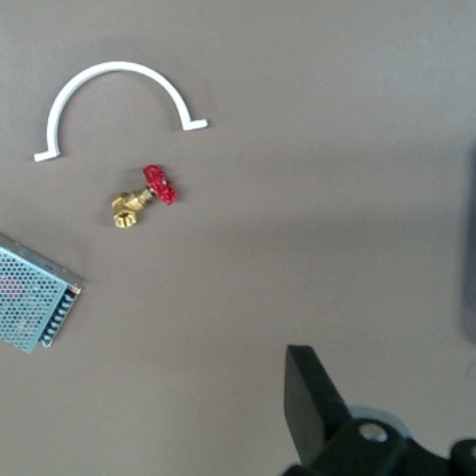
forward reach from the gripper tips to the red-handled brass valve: 42.4 cm
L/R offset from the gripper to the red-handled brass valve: 3.1 cm to the left
